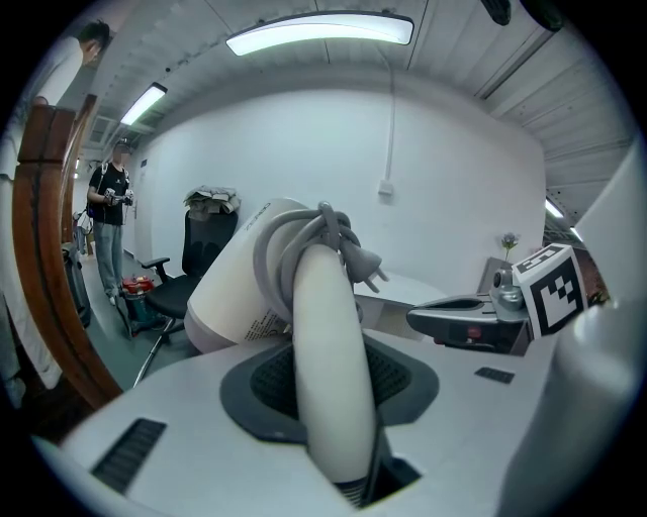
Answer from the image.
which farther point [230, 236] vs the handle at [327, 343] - Point [230, 236]
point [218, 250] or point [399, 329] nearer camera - Point [399, 329]
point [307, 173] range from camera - 40.8 inches
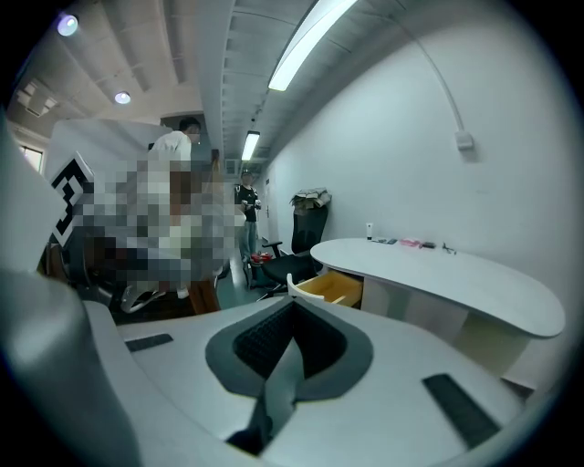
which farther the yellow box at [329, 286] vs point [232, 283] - Point [232, 283]
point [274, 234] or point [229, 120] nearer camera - Point [229, 120]
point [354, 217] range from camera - 44.9 inches
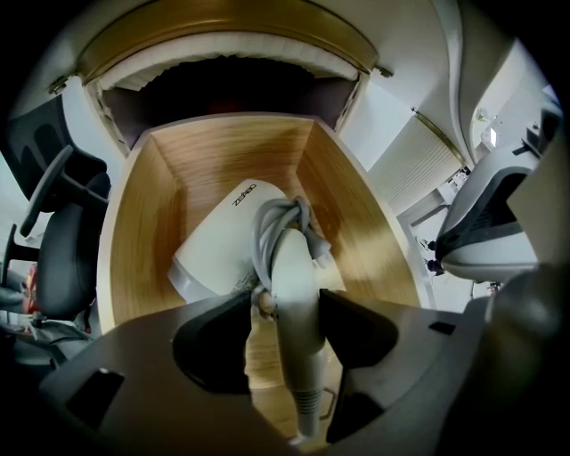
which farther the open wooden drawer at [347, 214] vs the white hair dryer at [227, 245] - The open wooden drawer
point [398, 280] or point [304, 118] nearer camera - Point [398, 280]
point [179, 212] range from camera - 5.8 inches
